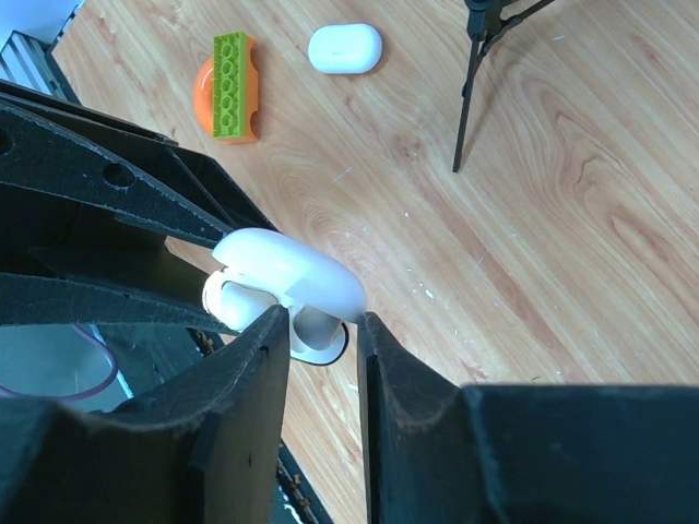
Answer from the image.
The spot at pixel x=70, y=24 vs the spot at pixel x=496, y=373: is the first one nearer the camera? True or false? false
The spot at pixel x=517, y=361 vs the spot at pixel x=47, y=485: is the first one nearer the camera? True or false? false
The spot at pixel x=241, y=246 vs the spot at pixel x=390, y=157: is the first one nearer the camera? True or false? true
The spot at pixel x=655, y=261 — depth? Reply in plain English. About 13.1 inches.
